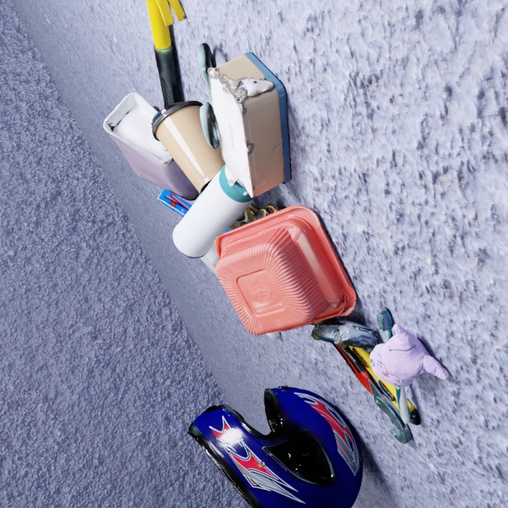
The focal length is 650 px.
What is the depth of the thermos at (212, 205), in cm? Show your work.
Edges: (239, 184), (179, 250)
Actual size across the view ≈ 13.3 cm
Size in pixels = √((239 - 179)² + (250 - 184)²) = 89 px
Distance = focal length × actual size / size in pixels = 650 × 13.3 / 89 = 97.1 cm
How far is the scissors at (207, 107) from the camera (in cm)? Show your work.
Edges: (206, 43), (210, 146)
Actual size across the view ≈ 14.0 cm
Size in pixels = √((210 - 206)² + (146 - 43)²) = 103 px
Distance = focal length × actual size / size in pixels = 650 × 14.0 / 103 = 88.3 cm
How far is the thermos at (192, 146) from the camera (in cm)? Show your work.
Edges: (167, 108), (201, 192)
Actual size across the view ≈ 13.9 cm
Size in pixels = √((201 - 167)² + (192 - 108)²) = 91 px
Distance = focal length × actual size / size in pixels = 650 × 13.9 / 91 = 99.3 cm
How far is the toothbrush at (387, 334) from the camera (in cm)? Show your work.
Edges: (382, 307), (407, 423)
Actual size across the view ≈ 15.1 cm
Size in pixels = √((407 - 382)² + (423 - 307)²) = 119 px
Distance = focal length × actual size / size in pixels = 650 × 15.1 / 119 = 82.5 cm
